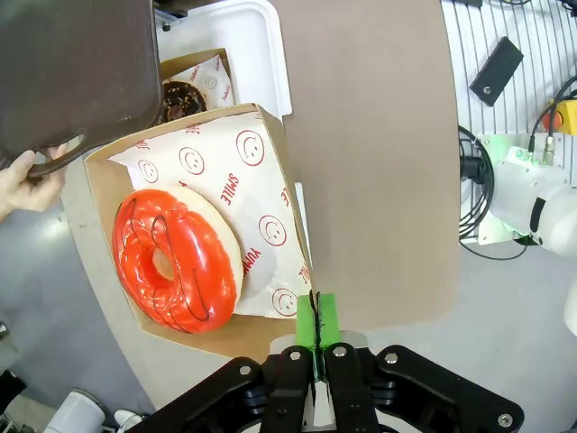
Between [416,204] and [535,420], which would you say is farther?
[535,420]

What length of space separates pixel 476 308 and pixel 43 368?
11.302 ft

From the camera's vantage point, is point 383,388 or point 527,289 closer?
point 383,388

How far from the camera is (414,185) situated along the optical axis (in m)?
0.47

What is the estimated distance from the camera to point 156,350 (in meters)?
1.89

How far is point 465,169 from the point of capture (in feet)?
1.85

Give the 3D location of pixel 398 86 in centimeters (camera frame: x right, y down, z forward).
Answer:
(16.0, -19.4, 42.5)

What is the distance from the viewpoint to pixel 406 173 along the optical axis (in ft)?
1.54

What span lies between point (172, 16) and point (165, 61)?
70 mm

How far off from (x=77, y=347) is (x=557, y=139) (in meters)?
2.89

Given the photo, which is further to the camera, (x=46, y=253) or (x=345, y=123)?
(x=46, y=253)

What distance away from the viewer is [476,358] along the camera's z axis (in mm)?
1351

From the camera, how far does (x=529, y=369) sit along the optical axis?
4.672 feet

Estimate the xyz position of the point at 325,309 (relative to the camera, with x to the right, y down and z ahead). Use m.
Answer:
(0.016, 0.037, 0.133)

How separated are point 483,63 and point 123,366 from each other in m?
2.56

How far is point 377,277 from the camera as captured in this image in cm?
53.6

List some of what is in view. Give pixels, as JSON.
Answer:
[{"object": "red glazed donut", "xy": [176, 262]}, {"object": "cardboard tray", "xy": [270, 162]}]

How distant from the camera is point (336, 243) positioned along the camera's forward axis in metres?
0.52
